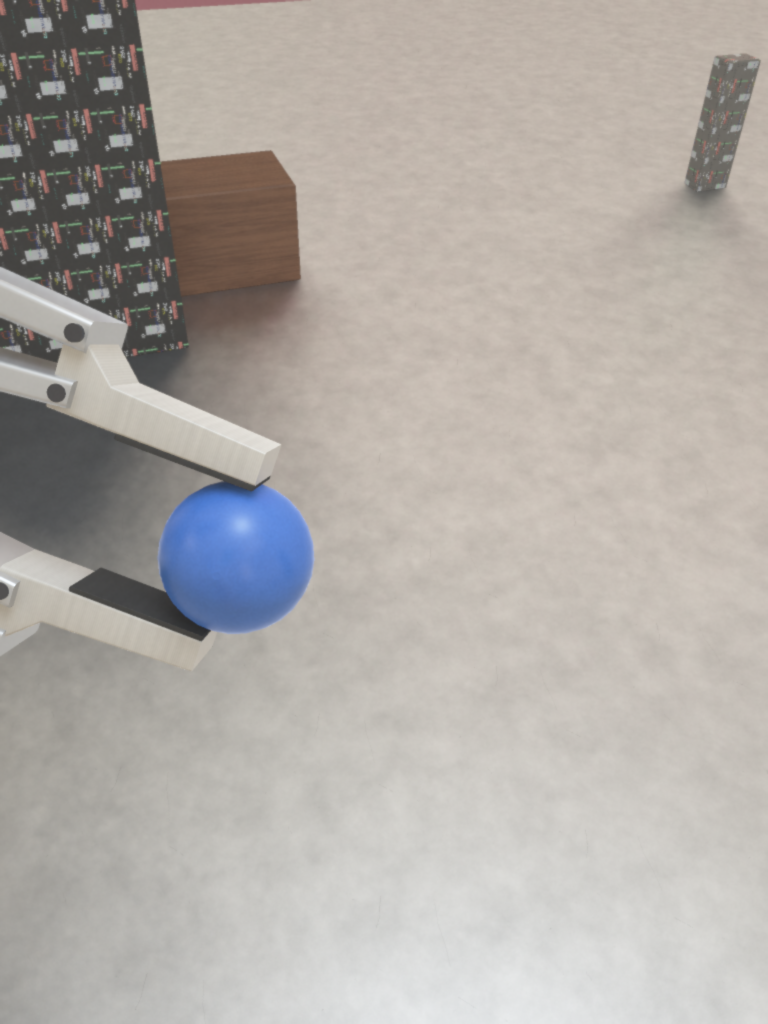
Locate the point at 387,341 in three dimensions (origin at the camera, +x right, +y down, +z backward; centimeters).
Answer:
(0.8, -38.8, -198.4)

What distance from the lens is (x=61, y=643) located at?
4.298ft

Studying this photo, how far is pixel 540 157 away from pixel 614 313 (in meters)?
1.052

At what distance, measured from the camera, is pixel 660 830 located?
1096 millimetres

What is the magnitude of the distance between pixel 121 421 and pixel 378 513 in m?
1.330

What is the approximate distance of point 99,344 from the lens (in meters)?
0.215

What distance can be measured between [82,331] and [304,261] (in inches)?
85.50

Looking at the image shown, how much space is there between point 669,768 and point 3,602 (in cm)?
110.3

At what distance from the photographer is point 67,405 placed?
0.210 m

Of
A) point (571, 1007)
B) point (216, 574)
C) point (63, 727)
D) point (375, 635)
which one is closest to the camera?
point (216, 574)

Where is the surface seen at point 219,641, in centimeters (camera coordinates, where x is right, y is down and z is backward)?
(-24.8, 19.6, -131.7)

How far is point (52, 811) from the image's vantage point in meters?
1.105

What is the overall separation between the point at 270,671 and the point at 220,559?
109.9cm

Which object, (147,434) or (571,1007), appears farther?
(571,1007)

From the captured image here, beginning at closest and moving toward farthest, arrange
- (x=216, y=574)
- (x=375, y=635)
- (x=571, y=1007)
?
1. (x=216, y=574)
2. (x=571, y=1007)
3. (x=375, y=635)

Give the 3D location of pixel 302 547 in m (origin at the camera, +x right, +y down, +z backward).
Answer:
(-0.020, 0.009, -0.218)

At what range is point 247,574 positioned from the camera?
0.207m

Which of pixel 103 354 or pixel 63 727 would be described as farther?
pixel 63 727

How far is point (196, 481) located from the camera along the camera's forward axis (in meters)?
1.600

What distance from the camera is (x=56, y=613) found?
0.222 meters

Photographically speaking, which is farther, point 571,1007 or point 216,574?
point 571,1007

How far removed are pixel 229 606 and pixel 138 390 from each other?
5.9 centimetres

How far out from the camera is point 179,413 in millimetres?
213
